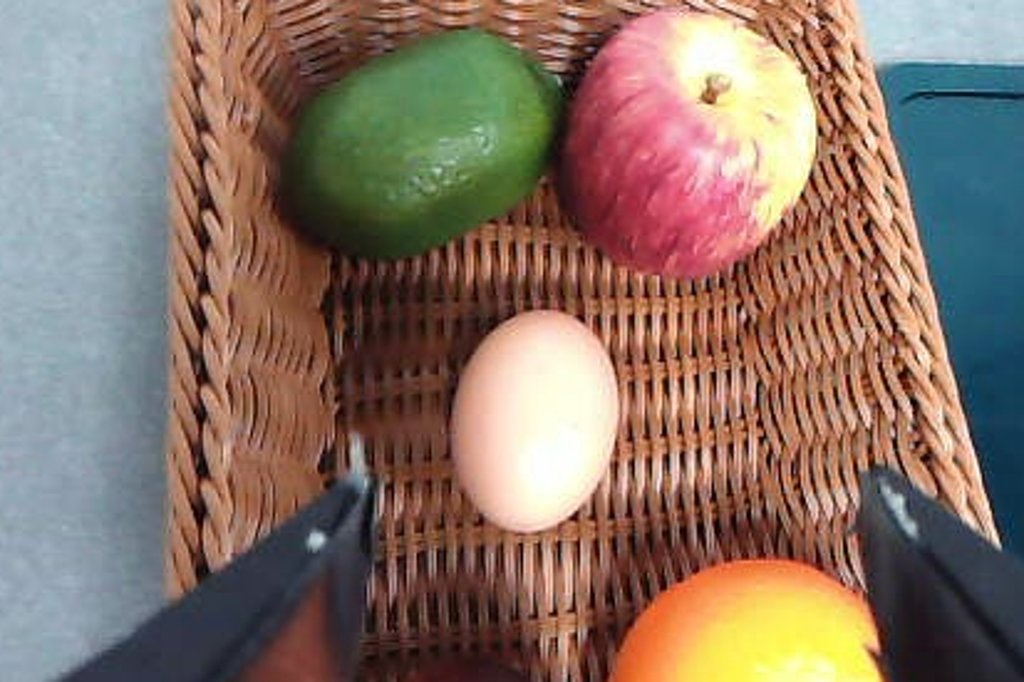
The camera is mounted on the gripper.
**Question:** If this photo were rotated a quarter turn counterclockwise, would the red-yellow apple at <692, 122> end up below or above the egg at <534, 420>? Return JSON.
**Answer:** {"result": "above"}

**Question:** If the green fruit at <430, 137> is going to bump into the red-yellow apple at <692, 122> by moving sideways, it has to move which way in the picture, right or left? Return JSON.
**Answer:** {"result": "right"}

